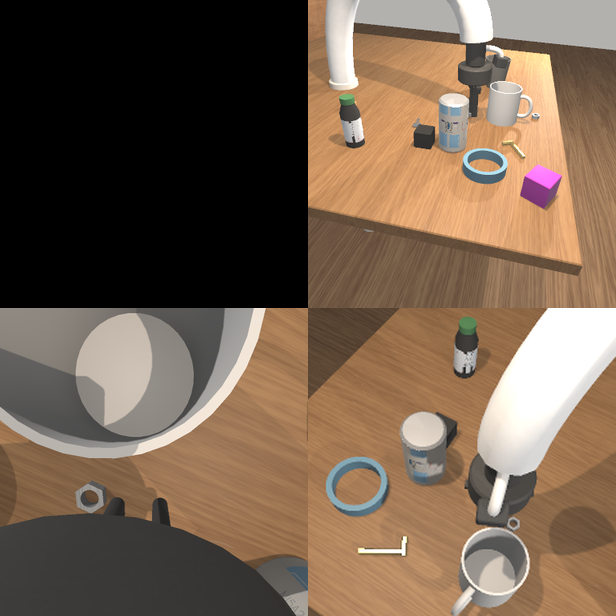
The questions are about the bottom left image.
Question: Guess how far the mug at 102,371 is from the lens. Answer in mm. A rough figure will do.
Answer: around 144 mm

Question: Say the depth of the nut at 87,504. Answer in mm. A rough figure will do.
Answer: around 157 mm

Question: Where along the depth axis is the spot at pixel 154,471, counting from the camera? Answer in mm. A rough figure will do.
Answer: around 158 mm

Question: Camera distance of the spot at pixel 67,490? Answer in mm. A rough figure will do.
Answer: around 161 mm

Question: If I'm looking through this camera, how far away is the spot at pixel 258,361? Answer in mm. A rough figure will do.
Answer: around 145 mm

